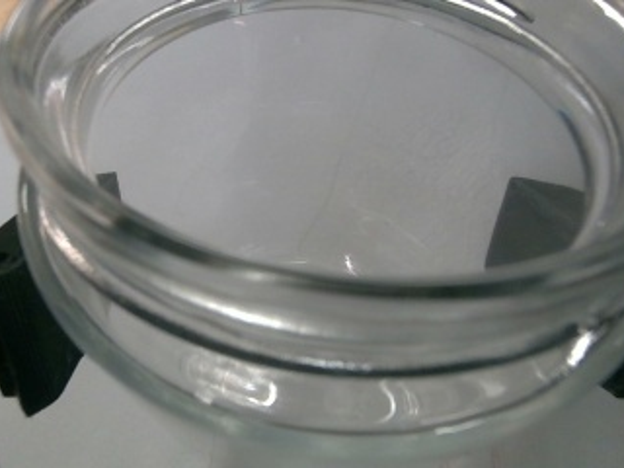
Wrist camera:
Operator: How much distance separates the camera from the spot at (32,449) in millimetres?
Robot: 169
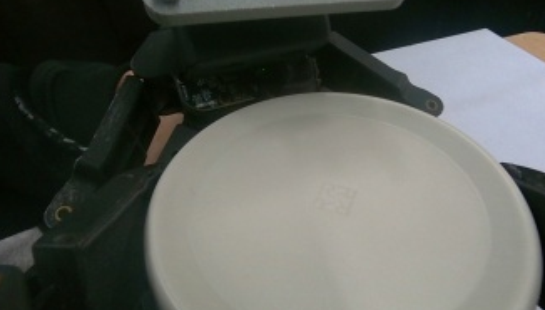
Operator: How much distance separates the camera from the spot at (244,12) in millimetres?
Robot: 81
